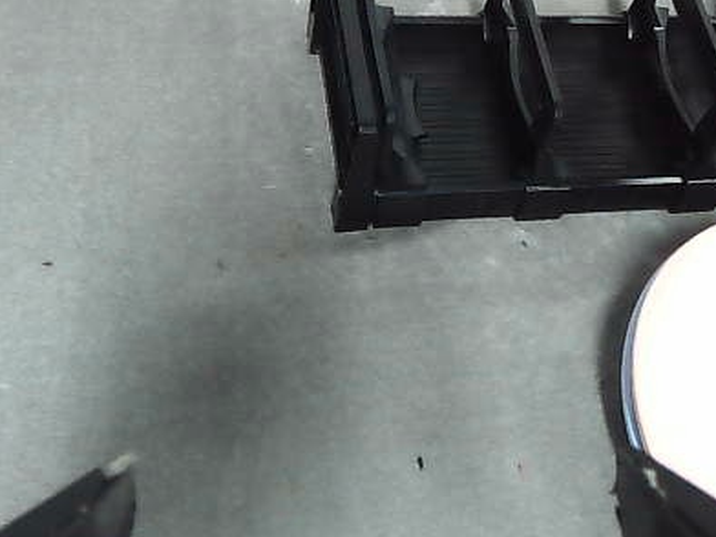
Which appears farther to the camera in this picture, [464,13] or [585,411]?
[464,13]

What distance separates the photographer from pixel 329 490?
0.333m

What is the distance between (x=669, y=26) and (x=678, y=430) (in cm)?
21.4

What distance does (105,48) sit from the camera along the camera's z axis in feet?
1.366

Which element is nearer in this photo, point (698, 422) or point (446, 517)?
point (446, 517)

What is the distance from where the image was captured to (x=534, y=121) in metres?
0.369

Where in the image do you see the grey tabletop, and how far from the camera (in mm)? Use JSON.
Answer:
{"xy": [55, 205], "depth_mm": 374}

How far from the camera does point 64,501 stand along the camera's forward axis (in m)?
0.107

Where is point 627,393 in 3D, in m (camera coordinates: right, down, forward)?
(0.116, 0.054, 0.353)

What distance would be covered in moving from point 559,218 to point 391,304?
0.326 ft

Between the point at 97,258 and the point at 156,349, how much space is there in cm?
5.0

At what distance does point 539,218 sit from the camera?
0.404 m

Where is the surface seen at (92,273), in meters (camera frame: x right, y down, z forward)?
(-0.115, 0.002, 0.362)

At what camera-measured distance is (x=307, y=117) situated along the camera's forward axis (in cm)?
41.4

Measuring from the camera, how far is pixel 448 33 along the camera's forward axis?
1.422 ft

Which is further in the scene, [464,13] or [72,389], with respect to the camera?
[464,13]

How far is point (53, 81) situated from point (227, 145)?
0.088 meters

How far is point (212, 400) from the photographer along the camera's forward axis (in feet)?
1.125
